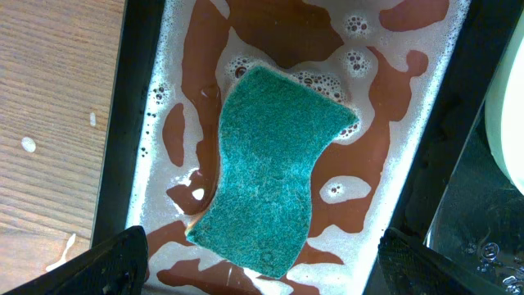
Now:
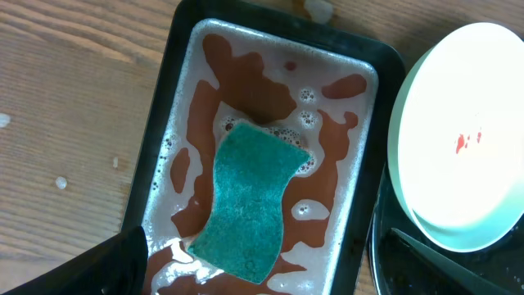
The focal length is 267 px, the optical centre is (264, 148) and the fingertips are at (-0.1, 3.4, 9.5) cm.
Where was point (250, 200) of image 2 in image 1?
[269, 177]
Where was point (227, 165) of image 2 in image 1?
[237, 127]
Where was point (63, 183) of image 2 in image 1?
[31, 146]
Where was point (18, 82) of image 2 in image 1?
out of view
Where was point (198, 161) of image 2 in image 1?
[198, 121]
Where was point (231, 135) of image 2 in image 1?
[243, 84]
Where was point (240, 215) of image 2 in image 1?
[255, 196]
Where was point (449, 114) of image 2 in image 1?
out of view
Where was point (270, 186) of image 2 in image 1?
[297, 158]
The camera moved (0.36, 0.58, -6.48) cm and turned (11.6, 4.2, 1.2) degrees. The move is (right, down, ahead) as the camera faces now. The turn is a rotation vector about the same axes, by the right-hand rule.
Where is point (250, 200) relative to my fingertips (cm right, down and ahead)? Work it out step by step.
Match in image 1: (269, 177)
Lens distortion: small
Without the rotation = (269, 177) rotated by (-11.6, -4.2, -1.2) degrees = (250, 234)
Shift in y = 234 − 200 = 34 px
Pixels from centre = 234 − 148 = 86 px
Depth = (focal length × move down − pixels from centre × move ahead) ÷ shift = (267 × 0.58 − 86 × (-6.48)) ÷ 34 = (154.86 − (-557.28)) ÷ 34 = 712.14 ÷ 34 = 20.9 cm
Right of the camera = (x − centre x) × depth ÷ focal length = (250 − 264) × 20.9 ÷ 267 = -1.1 cm
Down from the camera = (y − centre y) × depth ÷ focal length = (200 − 148) × 20.9 ÷ 267 = 4.1 cm
From the fingertips = (right, down, depth) − fingertips = (-1.1, 4.1, 20.9) − (-0.1, 3.4, 9.5) = (-1.0, 0.7, 11.4) cm
Between the fingers? no
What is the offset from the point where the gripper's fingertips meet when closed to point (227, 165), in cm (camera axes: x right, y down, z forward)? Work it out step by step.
Match in image 1: (237, 127)
Lens distortion: small
Without the rotation = (237, 127) rotated by (-11.6, -4.2, -1.2) degrees = (217, 182)
Shift in y = 182 − 165 = 17 px
Pixels from centre = 182 − 148 = 34 px
Depth = (focal length × move down − pixels from centre × move ahead) ÷ shift = (267 × 0.58 − 34 × (-6.48)) ÷ 17 = (154.86 − (-220.32)) ÷ 17 = 375.18 ÷ 17 = 22.1 cm
Right of the camera = (x − centre x) × depth ÷ focal length = (227 − 264) × 22.1 ÷ 267 = -3.1 cm
Down from the camera = (y − centre y) × depth ÷ focal length = (165 − 148) × 22.1 ÷ 267 = 1.4 cm
From the fingertips = (right, down, depth) − fingertips = (-3.1, 1.4, 22.1) − (-0.1, 3.4, 9.5) = (-3.0, -2.0, 12.6) cm
Between the fingers? no
